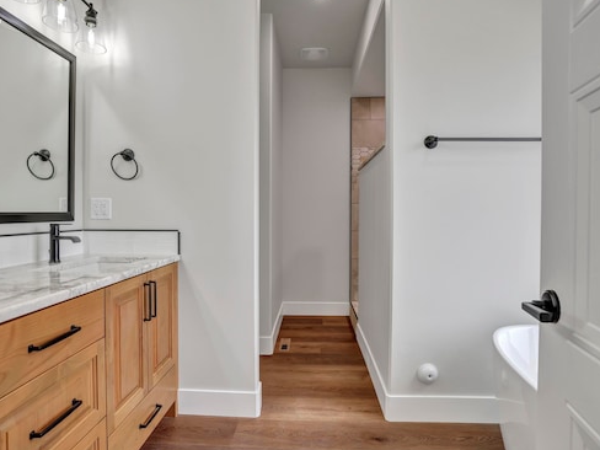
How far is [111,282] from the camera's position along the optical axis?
48.4 inches

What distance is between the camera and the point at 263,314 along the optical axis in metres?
2.76

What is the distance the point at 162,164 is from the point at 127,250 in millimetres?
497

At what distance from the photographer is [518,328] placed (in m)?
1.73

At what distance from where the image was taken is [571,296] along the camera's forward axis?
2.39 ft

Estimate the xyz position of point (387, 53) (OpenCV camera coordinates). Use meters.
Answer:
(0.47, -0.92, 1.90)

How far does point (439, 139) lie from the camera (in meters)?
1.79

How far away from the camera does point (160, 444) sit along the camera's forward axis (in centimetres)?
166

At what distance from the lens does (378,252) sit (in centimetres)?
226

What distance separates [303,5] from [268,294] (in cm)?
219

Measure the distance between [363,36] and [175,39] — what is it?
5.34ft

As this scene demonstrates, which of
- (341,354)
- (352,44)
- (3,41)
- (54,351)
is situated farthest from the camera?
(352,44)

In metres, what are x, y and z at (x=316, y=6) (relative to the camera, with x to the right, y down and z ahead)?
(0.13, -1.64, 2.67)

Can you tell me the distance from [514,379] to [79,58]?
2501mm

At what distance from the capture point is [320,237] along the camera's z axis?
12.4 ft

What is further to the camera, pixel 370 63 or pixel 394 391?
pixel 370 63

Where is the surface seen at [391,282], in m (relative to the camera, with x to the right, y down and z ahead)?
(0.48, 0.30, 1.85)

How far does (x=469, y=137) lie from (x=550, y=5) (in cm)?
106

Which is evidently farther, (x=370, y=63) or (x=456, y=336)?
(x=370, y=63)

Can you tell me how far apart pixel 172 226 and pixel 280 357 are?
137 centimetres

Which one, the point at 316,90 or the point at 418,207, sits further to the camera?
the point at 316,90

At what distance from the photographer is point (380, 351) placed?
213cm

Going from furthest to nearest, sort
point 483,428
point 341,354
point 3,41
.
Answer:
point 341,354 → point 483,428 → point 3,41
